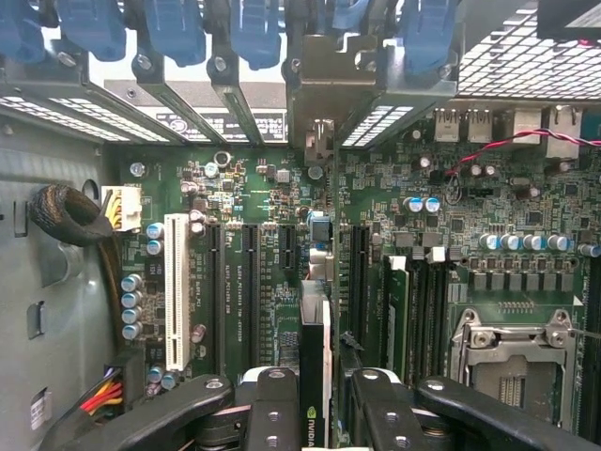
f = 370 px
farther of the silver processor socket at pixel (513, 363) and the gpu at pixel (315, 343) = The silver processor socket.
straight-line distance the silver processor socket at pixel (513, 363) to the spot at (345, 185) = 0.146m.
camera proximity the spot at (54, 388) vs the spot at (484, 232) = The spot at (54, 388).
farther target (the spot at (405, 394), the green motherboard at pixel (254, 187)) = The green motherboard at pixel (254, 187).
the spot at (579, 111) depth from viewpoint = 0.181m.
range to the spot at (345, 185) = 0.211m.
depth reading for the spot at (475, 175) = 0.201m.
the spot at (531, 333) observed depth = 0.213m.
